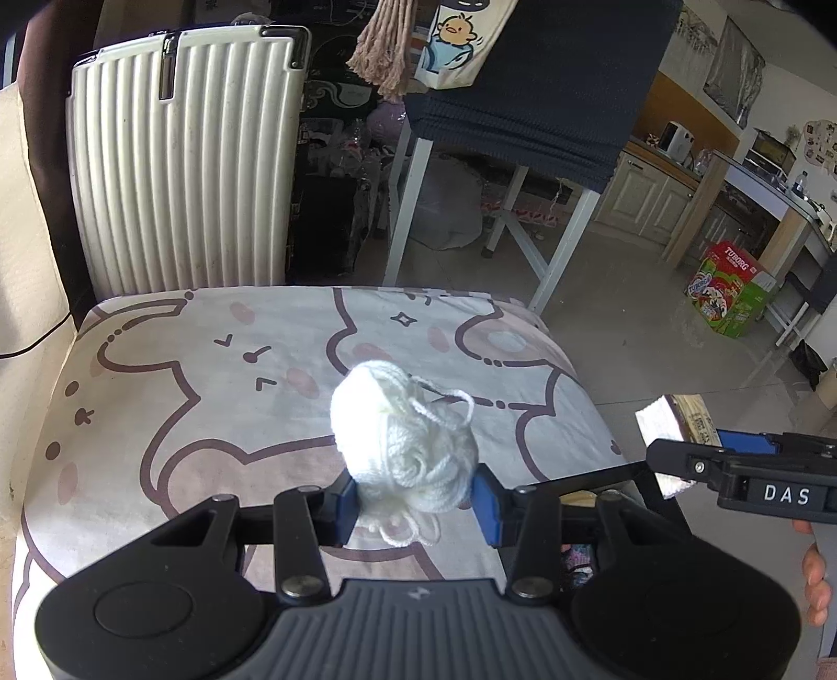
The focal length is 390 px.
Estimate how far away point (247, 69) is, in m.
0.32
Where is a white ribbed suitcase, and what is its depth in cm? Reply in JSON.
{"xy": [181, 126], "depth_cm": 34.4}
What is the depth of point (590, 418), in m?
0.51
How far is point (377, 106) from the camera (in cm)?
97.2
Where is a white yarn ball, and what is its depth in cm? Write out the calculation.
Position in the image: (408, 452)
Endpoints: (343, 457), (476, 446)
Apparent span = sqrt((476 - 343)^2 + (457 - 446)^2) = 133 px
Actual span: about 4.8 cm
Depth = focal length * actual span / apparent span = 390 * 4.8 / 133 = 14.1 cm
